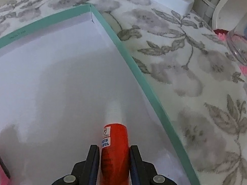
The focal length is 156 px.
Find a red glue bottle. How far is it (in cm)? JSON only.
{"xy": [114, 153], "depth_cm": 10.9}
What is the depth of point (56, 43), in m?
0.19
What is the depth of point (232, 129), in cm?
14.8
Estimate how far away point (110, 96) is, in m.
0.16
